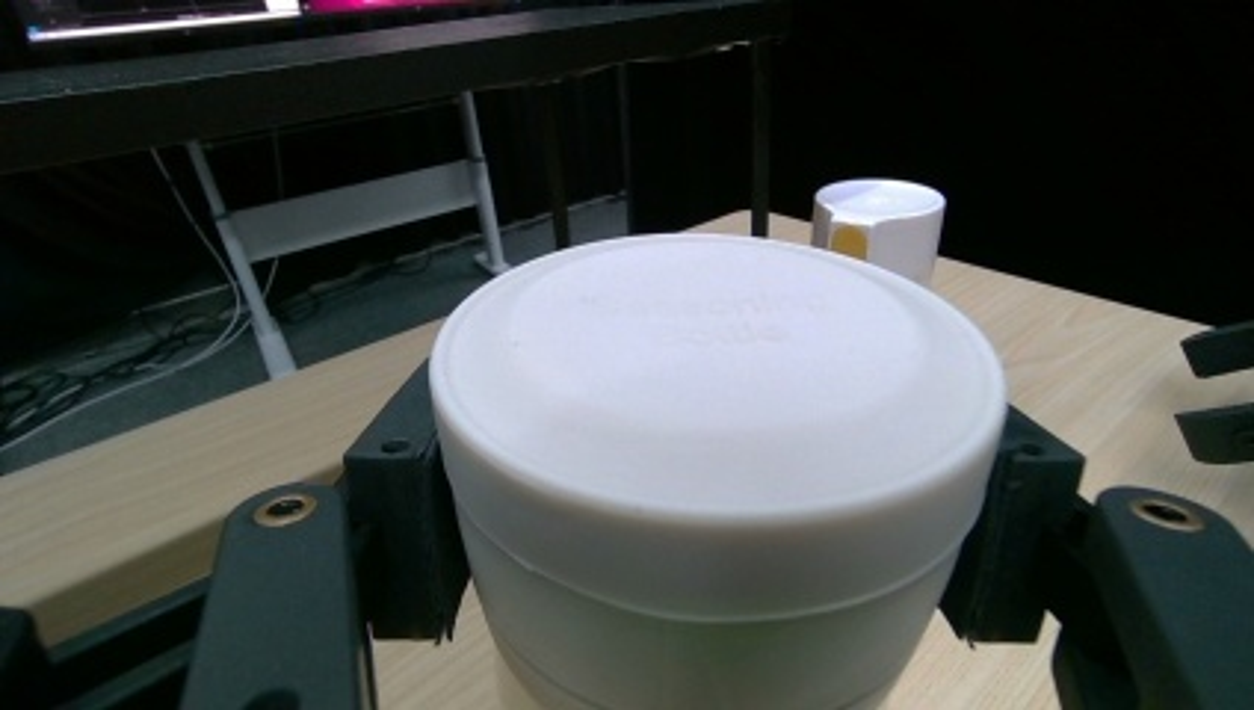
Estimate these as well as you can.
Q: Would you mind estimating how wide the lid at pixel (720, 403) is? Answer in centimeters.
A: Roughly 5.6 cm.
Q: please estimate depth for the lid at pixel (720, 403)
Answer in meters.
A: Depth: 0.065 m.
